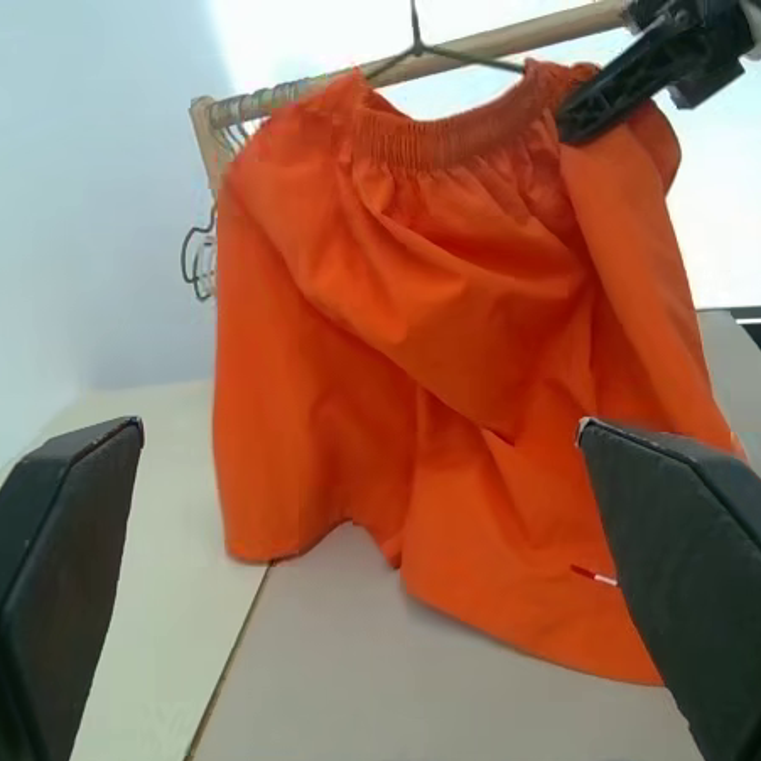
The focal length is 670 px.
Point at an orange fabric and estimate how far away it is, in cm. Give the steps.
Location: (458, 286)
Endpoints: (468, 621), (478, 110)
Apparent size = √((478 - 468)² + (621 - 110)²) = 511 px
Physical size ≈ 29.4 cm
Distance = focal length × physical size / apparent size = 670 × 29.4 / 511 = 38.5 cm
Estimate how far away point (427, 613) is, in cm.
40.7
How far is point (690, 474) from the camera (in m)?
0.078
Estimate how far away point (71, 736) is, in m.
0.074
